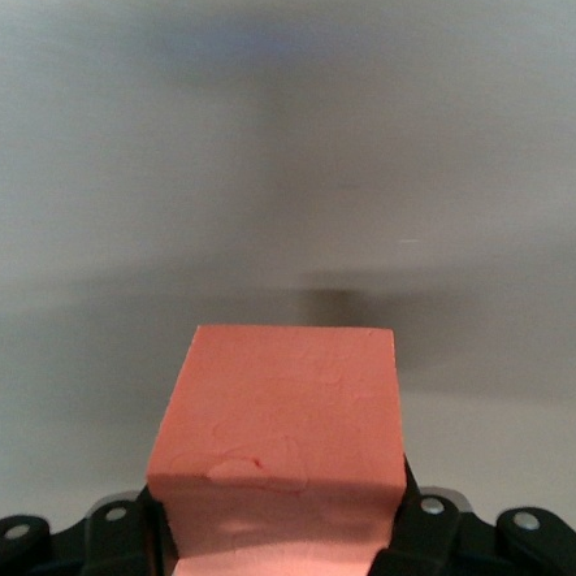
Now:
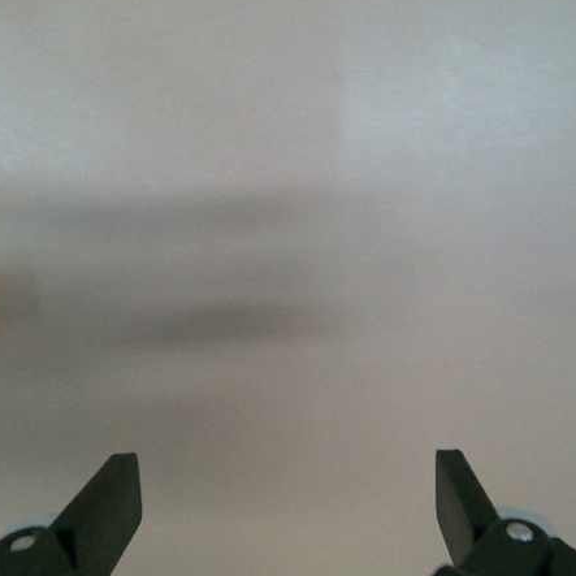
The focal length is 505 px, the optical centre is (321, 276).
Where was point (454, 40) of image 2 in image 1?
out of view
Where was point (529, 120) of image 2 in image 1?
out of view
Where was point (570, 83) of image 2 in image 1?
out of view
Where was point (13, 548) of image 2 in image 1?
on the gripper
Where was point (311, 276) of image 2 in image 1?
[145, 123]
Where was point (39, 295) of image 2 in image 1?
out of view
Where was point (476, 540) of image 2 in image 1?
on the gripper
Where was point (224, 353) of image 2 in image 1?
[29, 315]
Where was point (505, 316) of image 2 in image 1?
out of view
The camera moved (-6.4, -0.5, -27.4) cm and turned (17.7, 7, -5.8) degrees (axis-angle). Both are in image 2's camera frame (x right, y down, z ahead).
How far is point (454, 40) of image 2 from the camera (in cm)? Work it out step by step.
Match in image 1: out of view, so can't triangulate
Estimated depth ≈ 38.2 cm
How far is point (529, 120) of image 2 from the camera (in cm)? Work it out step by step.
Match in image 1: out of view, so can't triangulate
Estimated depth ≈ 39.1 cm
